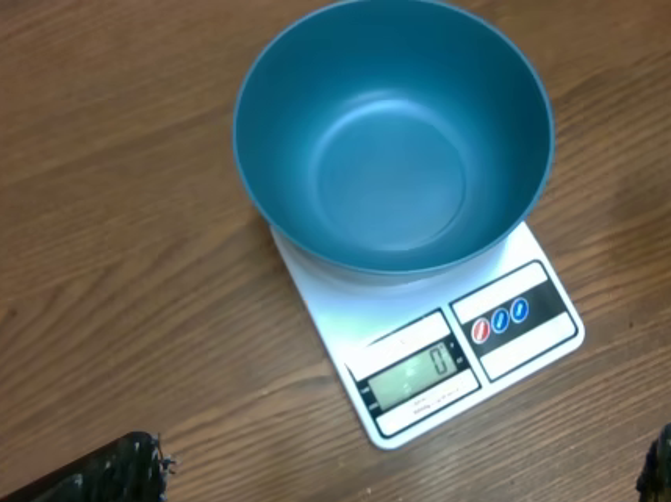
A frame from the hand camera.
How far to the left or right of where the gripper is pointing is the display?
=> Right 1.2 centimeters.
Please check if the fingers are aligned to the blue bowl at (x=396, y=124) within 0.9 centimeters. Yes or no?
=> No.
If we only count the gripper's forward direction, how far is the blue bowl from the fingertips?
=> 27.7 centimeters.
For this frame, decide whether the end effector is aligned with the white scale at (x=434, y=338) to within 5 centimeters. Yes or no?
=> No.
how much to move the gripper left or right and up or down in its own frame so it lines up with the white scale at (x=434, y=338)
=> Right 1.6 centimeters, then down 9.9 centimeters.
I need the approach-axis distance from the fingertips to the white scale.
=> 19.9 centimeters.
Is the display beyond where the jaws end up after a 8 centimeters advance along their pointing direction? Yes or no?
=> Yes.
